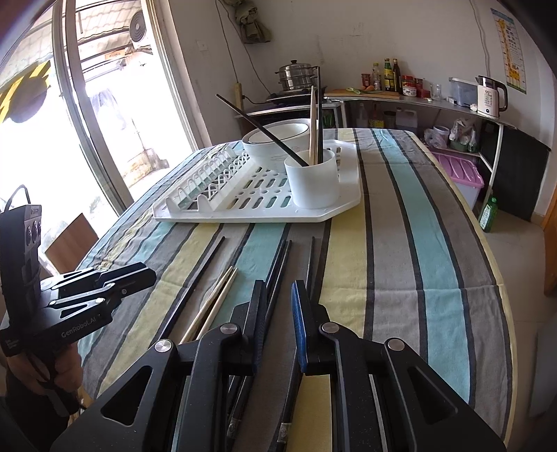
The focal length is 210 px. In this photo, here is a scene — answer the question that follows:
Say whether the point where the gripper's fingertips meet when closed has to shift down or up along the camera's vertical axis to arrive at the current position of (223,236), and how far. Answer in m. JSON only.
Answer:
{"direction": "up", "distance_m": 0.032}

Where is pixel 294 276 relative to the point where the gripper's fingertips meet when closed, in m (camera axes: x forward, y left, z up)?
(0.089, -0.017, -0.008)

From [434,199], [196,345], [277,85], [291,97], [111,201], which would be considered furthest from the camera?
[277,85]

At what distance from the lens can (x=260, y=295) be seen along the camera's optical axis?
103 mm

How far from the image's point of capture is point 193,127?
1.179 m

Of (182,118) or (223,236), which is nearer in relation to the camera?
(223,236)

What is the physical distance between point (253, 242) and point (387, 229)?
168 millimetres

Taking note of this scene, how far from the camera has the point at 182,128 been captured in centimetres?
119.1

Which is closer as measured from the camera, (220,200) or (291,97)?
(220,200)

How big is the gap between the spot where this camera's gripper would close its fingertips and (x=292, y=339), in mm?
68

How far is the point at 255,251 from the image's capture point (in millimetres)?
259

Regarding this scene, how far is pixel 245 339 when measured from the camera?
0.075m

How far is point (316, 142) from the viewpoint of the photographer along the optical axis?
11.05 inches

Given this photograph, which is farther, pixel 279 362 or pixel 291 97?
pixel 291 97

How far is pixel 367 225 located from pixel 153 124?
283.8cm

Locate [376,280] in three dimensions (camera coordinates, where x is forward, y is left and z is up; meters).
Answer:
(0.191, -0.098, -0.046)

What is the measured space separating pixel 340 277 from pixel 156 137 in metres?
2.938

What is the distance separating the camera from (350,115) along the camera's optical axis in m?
1.163

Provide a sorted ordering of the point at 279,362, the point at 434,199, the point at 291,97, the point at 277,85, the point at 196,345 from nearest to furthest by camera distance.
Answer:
the point at 196,345, the point at 279,362, the point at 434,199, the point at 291,97, the point at 277,85

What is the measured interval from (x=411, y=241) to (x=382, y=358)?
194 millimetres

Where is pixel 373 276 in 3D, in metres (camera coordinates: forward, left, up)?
(0.196, -0.096, -0.043)

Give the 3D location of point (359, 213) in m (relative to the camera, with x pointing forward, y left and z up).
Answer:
(0.270, -0.110, 0.027)

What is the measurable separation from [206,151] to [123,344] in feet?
2.120

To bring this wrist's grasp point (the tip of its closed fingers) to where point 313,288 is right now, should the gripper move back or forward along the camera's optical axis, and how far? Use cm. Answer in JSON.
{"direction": "forward", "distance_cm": 7.3}

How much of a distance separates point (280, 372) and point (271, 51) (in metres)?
1.932

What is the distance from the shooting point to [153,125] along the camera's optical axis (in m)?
2.120

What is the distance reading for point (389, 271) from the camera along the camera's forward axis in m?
0.194
